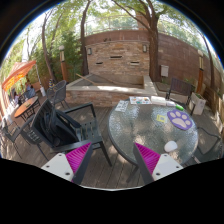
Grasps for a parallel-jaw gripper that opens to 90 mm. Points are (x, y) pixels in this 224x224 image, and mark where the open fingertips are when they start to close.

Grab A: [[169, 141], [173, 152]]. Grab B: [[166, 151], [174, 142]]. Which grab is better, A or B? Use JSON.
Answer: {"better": "A", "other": "slips"}

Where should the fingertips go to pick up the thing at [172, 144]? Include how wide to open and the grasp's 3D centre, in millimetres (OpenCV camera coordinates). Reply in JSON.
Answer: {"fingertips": [[169, 140], [172, 153]], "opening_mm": 90, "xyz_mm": [339, 202, 387]}

